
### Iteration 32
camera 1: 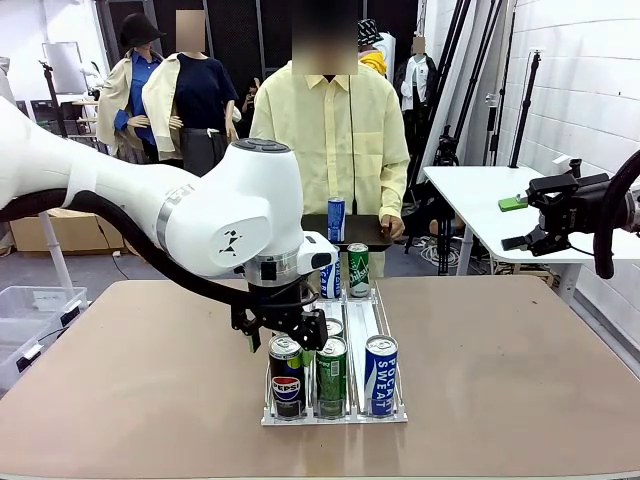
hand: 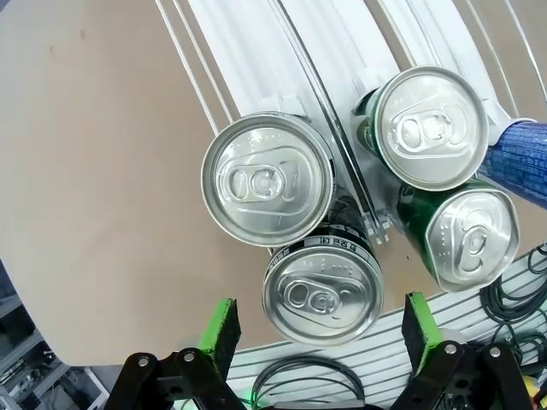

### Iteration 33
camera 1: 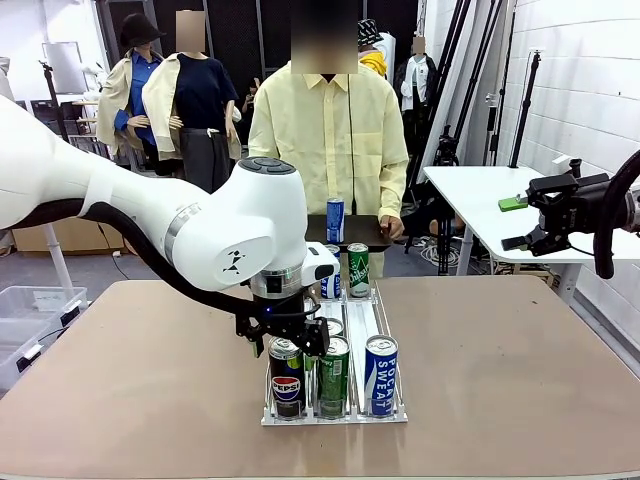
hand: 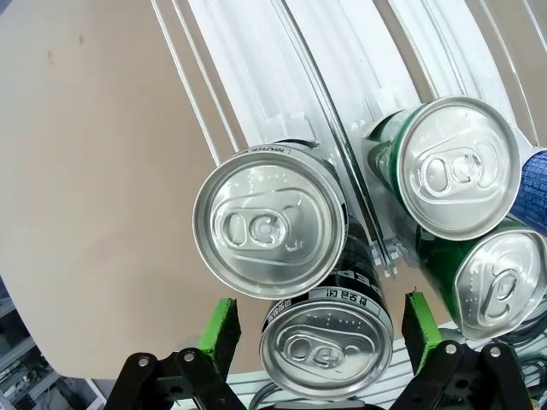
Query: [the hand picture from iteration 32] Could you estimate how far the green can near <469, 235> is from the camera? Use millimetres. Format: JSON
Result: {"estimate_mm": 118}
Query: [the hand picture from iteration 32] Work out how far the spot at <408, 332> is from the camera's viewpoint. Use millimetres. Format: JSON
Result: {"estimate_mm": 120}
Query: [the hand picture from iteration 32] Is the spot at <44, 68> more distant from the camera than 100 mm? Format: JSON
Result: {"estimate": true}
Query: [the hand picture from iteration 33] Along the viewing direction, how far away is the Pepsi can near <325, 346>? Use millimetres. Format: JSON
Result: {"estimate_mm": 113}
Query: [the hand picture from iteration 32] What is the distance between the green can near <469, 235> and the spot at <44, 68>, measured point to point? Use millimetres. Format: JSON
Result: {"estimate_mm": 446}
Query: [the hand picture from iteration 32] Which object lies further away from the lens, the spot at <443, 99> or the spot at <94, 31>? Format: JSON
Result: {"estimate": "spot at <94, 31>"}
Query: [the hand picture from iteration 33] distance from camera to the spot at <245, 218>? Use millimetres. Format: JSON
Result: {"estimate_mm": 104}
